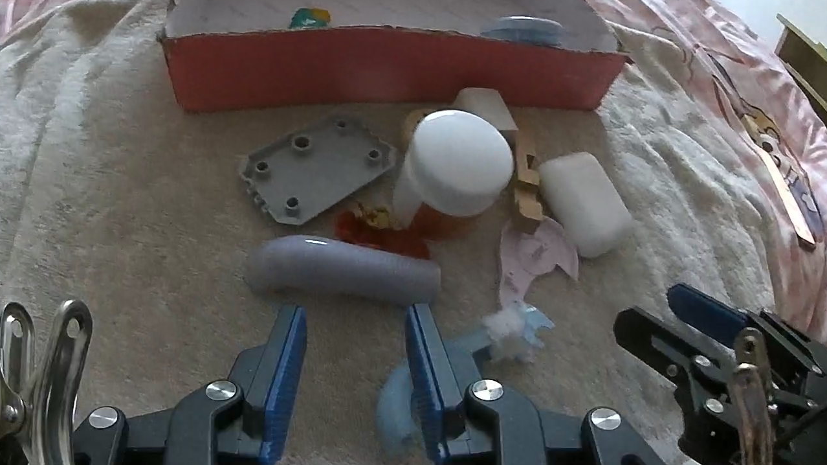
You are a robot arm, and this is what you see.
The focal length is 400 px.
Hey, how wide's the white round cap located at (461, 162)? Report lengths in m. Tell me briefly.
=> The white round cap located at (461, 162) is approximately 0.039 metres in width.
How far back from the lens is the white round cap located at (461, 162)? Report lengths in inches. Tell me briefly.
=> The white round cap located at (461, 162) appears at a camera distance of 5.6 inches.
